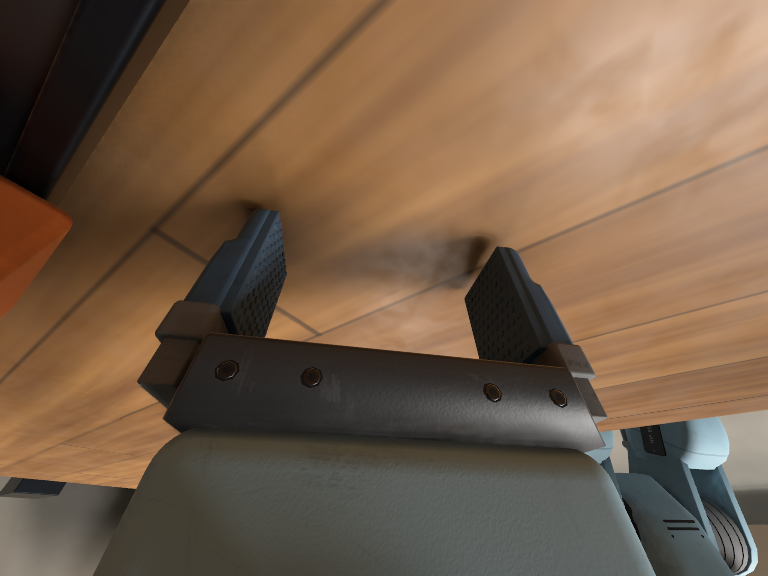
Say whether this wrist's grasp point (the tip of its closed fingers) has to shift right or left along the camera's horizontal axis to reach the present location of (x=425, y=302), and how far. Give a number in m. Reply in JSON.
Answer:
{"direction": "right", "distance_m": 0.024}

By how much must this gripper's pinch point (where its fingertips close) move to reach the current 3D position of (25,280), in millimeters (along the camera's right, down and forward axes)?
(-124, 10, -37)

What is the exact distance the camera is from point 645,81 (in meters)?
0.085

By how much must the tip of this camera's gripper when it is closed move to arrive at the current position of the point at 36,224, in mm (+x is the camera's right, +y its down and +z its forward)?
(-100, -5, -53)

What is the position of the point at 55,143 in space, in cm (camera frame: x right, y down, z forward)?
(-9.0, -4.0, 7.5)

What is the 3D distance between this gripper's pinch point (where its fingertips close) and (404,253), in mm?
12

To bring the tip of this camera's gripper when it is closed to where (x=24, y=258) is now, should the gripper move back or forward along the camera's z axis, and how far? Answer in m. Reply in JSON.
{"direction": "back", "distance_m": 0.056}

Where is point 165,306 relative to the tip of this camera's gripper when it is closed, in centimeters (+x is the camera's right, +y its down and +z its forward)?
(-13.7, 2.4, 3.9)

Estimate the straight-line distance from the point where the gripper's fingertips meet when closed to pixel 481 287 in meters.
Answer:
0.048

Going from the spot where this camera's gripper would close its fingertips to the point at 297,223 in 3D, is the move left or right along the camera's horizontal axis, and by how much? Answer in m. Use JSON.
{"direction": "left", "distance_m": 0.040}

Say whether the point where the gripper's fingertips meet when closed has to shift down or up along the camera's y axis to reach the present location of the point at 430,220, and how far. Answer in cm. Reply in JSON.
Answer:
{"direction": "up", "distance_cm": 1.7}

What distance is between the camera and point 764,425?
220.0 cm

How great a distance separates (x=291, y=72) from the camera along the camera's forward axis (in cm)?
8.4

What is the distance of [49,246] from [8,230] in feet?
0.034

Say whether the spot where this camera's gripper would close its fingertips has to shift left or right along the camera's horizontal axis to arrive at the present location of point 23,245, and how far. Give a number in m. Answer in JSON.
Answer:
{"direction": "left", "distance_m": 0.099}

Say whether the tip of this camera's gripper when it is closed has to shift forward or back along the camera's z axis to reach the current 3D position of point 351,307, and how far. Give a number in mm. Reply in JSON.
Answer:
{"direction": "forward", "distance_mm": 39}

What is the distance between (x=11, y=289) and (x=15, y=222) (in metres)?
0.029

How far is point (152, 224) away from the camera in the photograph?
0.125 meters

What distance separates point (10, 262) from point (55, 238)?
0.044ft

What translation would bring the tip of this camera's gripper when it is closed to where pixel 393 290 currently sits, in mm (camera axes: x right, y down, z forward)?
(5, 14, 27)
